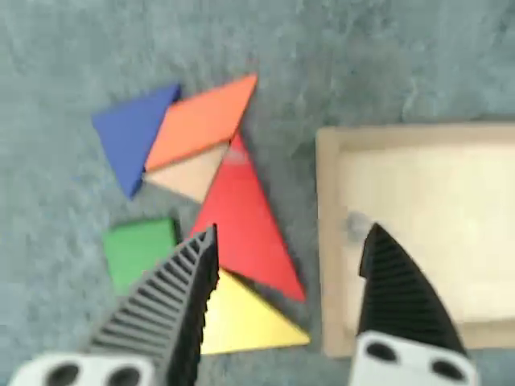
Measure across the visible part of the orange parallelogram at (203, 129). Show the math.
Actual span: about 2.8 cm
Edge pixels: (191, 97), (210, 148)
Span in the image = sqrt((210 - 191)^2 + (148 - 97)^2) = 54 px
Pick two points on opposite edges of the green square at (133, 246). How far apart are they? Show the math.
Actual span: about 4.0 cm
Edge pixels: (108, 269), (168, 217)
Span in the image = sqrt((168 - 108)^2 + (269 - 217)^2) = 79 px
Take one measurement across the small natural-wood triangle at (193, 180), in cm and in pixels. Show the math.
Actual span: about 2.4 cm
Edge pixels: (185, 159), (201, 201)
Span in the image = sqrt((201 - 185)^2 + (201 - 159)^2) = 45 px
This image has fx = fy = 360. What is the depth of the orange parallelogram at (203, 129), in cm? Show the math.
Distance = focal length * actual span / span in the image = 360 * 2.8 / 54 = 18.7 cm
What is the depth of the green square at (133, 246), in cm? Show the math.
Distance = focal length * actual span / span in the image = 360 * 4.0 / 79 = 18.2 cm
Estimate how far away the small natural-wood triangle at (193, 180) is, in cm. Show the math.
Distance = focal length * actual span / span in the image = 360 * 2.4 / 45 = 19.2 cm
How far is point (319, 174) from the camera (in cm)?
19.7
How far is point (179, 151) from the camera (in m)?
0.186
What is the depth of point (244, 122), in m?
0.197
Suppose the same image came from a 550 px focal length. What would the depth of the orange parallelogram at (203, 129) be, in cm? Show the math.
Distance = focal length * actual span / span in the image = 550 * 2.8 / 54 = 28.5 cm
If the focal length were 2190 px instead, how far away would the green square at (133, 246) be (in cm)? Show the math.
Distance = focal length * actual span / span in the image = 2190 * 4.0 / 79 = 110.9 cm
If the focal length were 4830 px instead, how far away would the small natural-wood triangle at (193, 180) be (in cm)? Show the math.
Distance = focal length * actual span / span in the image = 4830 * 2.4 / 45 = 257.6 cm
